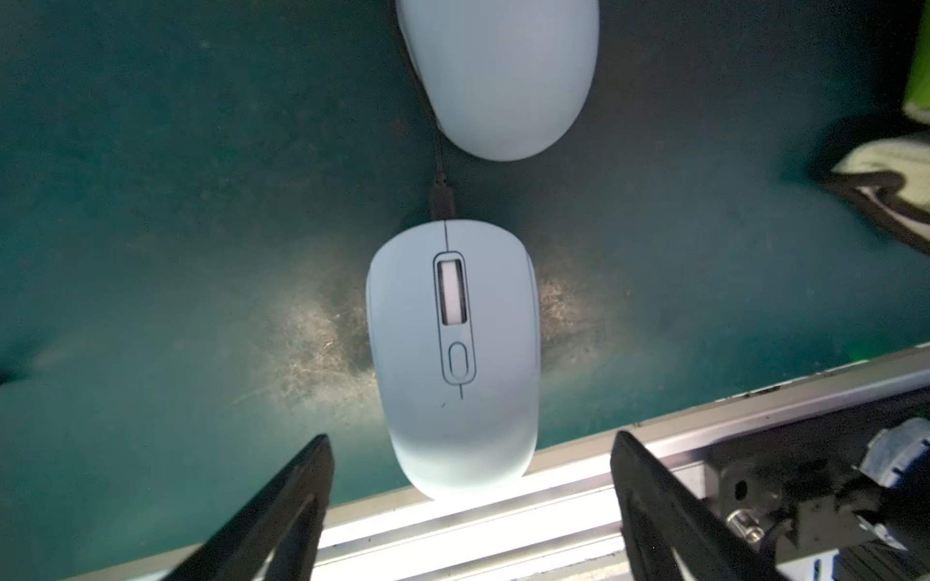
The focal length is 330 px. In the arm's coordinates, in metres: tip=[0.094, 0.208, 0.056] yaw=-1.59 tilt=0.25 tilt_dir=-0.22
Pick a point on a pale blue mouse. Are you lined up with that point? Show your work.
Pale blue mouse: at (452, 353)
Going straight down, the gripper lands at: (479, 442)
Gap right in the image ≈ -0.008 m
Gap up in the image ≈ 0.026 m
Image right, in the arm's axes = (cos(yaw), sin(yaw)) = (cos(-1.59), sin(-1.59)) = (-0.019, -1.000)
Image up, in the arm's axes = (-sin(yaw), cos(yaw)) = (1.000, -0.019)
Move = gap right × image right + gap up × image up = -0.008 × (-0.019, -1.000) + 0.026 × (1.000, -0.019) = (0.026, 0.008) m
New position = tip + move = (0.094, 0.208) + (0.026, 0.008) = (0.120, 0.216) m
Length of the move = √(0.026² + 0.008²) = 0.027 m
Lined up (within 0.02 m)? 0.027 ≥ 0.02, so no
